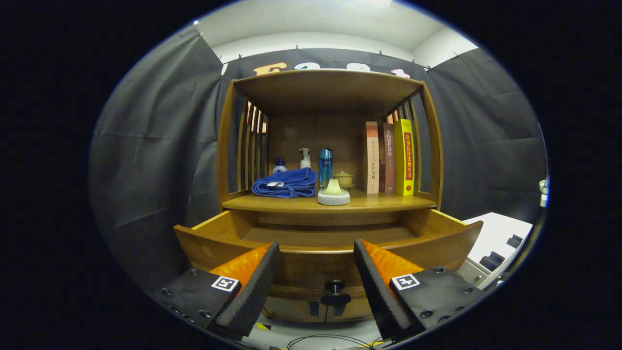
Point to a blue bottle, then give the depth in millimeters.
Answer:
[325, 166], 658 millimeters

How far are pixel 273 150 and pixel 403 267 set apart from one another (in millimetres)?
733

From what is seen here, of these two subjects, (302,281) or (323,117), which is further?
(323,117)

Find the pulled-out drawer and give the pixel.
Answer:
(311, 260)

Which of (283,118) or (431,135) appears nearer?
(431,135)

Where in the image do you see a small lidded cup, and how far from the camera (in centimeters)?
(346, 179), 62.2 centimeters

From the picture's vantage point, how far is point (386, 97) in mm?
456

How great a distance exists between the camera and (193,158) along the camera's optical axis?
2.769 feet

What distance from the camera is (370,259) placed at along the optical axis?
0.337 feet

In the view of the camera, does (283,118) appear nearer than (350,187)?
No

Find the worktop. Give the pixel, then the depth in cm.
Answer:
(378, 201), 38.2 cm

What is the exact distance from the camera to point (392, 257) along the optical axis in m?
0.101

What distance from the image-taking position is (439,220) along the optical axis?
278mm

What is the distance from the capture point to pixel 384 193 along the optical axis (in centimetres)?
51.9

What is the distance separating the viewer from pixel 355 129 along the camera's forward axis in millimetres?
696

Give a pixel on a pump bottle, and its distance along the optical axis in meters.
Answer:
(305, 158), 0.681 meters

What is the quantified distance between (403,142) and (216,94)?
147.8 centimetres

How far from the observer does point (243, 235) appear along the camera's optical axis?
40.5cm

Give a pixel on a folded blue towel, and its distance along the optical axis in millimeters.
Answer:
(285,184), 471 millimeters

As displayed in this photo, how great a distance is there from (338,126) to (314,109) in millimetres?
148

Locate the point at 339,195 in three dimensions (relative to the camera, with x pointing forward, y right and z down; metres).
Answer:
(0.372, 0.058, 0.037)

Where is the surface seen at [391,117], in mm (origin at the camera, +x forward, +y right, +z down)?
(617, 354, -339)

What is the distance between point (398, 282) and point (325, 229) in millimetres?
456
